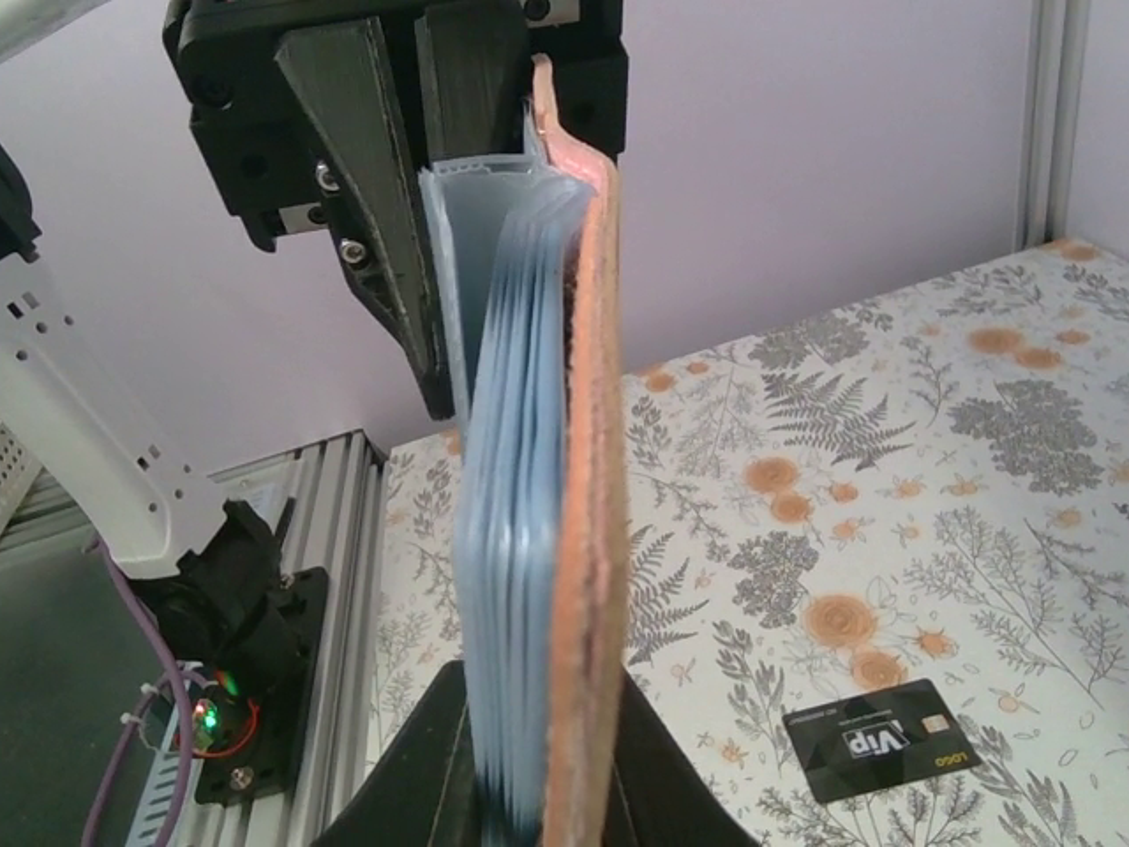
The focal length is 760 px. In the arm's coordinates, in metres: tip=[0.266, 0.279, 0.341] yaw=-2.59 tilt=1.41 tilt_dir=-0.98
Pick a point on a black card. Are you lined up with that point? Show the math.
Black card: at (879, 740)
Spot straight below the gripper: below the picture
Error right in the picture ≈ 0.099 m
Error up in the picture ≈ 0.183 m
Picture right, in the arm's axes = (cos(yaw), sin(yaw)) = (cos(-2.59), sin(-2.59)) = (-0.852, -0.524)
Picture up, in the arm's axes = (-sin(yaw), cos(yaw)) = (0.524, -0.852)
Move = error right × picture right + error up × picture up = 0.099 × (-0.852, -0.524) + 0.183 × (0.524, -0.852) = (0.012, -0.208) m
Target = tip + move = (0.266, 0.279) + (0.012, -0.208) = (0.278, 0.071) m
Distance to move = √(0.012² + (-0.208)²) = 0.208 m
Lined up (within 0.02 m)? 0.208 ≥ 0.02, so no
